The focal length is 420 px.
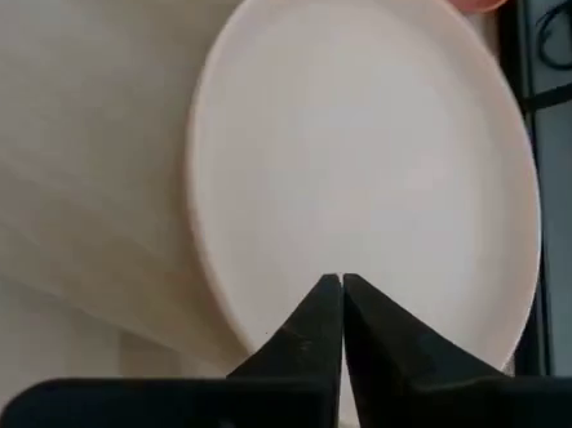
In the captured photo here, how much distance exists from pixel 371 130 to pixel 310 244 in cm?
6.4

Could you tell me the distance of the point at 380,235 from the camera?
19.8 centimetres

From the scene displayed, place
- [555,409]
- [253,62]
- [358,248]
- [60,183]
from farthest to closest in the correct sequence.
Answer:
[358,248]
[253,62]
[60,183]
[555,409]

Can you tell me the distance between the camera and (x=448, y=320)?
0.20 meters

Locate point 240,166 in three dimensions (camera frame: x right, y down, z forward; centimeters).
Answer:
(-1.7, -1.8, 16.2)

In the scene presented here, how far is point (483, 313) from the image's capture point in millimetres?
205

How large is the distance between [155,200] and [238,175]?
0.103 feet

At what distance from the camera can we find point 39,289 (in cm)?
13.1

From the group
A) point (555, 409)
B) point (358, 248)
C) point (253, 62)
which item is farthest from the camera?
point (358, 248)

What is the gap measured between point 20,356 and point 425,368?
16.3cm

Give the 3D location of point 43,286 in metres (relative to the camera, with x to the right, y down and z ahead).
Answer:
(-0.074, 0.022, 0.132)

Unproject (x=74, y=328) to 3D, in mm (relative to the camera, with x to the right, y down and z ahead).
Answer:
(-85, 46, 172)

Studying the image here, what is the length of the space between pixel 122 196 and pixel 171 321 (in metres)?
0.05

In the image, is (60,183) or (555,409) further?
(60,183)

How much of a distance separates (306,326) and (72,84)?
117 mm

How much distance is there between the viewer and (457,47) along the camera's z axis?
0.677ft

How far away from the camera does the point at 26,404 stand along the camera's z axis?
0.04m

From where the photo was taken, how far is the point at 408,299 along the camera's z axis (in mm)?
198

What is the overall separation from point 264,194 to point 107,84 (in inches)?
2.65

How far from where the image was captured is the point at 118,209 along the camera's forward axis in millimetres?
143

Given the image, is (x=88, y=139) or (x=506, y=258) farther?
(x=506, y=258)

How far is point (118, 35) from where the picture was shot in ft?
0.49

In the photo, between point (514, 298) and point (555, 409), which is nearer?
point (555, 409)
